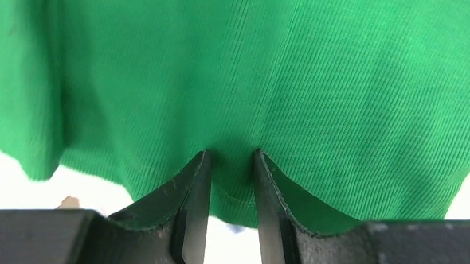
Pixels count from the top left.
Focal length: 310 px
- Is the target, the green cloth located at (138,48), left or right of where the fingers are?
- It's left for the green cloth.
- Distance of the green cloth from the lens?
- 13.3 centimetres, roughly.
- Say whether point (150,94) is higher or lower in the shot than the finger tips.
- In the shot, point (150,94) appears higher than the finger tips.
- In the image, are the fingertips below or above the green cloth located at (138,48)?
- The fingertips appear below the green cloth located at (138,48) in the image.
